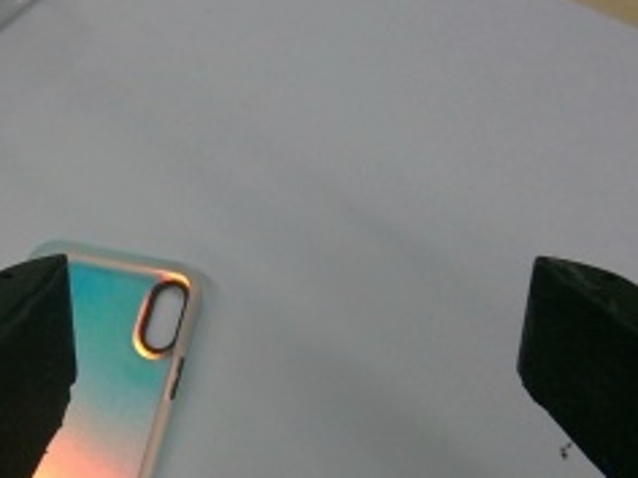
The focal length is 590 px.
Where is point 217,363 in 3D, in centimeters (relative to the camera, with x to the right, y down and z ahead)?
(-3.9, 4.7, 21.8)

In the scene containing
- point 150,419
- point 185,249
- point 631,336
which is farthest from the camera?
point 185,249

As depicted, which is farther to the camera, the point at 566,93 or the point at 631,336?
the point at 566,93

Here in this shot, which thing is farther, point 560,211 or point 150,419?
point 560,211

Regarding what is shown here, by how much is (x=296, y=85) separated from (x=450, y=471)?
0.579 ft

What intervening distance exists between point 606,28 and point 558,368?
0.254 m

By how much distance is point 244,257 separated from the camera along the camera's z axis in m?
0.238

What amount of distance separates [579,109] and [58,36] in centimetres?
25.1

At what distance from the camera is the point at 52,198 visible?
0.810ft

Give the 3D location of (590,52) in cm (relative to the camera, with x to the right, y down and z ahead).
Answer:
(12.3, -8.5, 28.7)

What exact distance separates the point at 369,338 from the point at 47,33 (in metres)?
0.223

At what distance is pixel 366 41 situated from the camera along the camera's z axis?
0.289 metres

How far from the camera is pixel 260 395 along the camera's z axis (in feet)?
0.701

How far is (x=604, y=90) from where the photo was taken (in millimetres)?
278

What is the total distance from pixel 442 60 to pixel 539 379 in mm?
219

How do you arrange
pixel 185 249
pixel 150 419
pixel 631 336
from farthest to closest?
pixel 185 249
pixel 150 419
pixel 631 336

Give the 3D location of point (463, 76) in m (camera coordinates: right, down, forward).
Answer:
(0.065, -0.074, 0.281)

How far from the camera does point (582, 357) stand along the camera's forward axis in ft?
0.285

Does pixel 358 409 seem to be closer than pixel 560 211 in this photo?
Yes

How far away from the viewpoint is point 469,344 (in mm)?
225

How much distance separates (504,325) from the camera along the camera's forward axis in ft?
0.752

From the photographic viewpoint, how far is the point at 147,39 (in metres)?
0.288

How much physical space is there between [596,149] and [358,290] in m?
0.121
